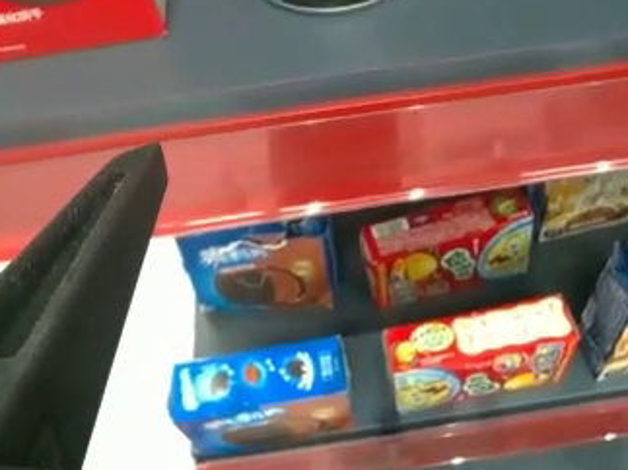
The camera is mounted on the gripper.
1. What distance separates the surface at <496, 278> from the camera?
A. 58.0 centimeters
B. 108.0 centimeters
A
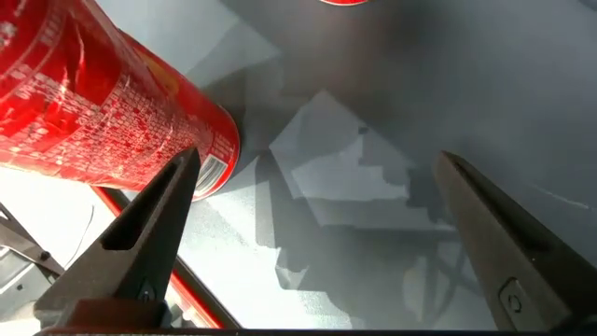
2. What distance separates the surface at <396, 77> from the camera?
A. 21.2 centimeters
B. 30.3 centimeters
A
